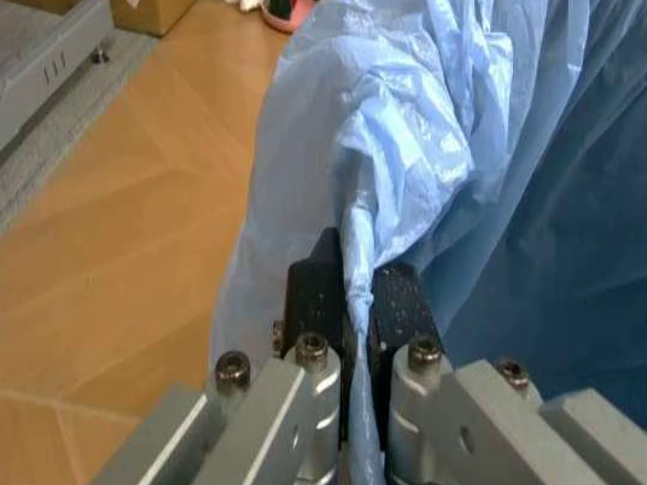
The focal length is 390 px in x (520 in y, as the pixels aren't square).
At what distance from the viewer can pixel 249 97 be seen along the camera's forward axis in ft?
3.226

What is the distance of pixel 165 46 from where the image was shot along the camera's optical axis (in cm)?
108.7

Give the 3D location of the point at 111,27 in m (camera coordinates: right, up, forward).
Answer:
(-0.551, 0.420, 1.010)

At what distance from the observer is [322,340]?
87 mm

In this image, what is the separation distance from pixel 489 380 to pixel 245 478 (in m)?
0.046

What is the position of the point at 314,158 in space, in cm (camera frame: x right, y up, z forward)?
(-0.3, 2.1, 13.0)

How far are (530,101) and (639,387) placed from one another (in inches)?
5.94

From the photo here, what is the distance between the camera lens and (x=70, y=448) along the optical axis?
45.1 centimetres

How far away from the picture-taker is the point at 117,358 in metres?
0.526

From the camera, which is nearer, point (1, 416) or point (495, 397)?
point (495, 397)

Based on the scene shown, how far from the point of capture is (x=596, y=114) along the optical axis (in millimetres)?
187

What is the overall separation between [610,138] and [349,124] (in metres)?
0.154

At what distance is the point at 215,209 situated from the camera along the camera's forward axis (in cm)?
72.7

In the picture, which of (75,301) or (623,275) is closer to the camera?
(623,275)

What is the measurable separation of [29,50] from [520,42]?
940 millimetres

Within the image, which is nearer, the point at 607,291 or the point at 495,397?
the point at 495,397

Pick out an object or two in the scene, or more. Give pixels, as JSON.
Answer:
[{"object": "blue bag", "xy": [460, 141]}]

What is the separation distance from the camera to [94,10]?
93.3 centimetres
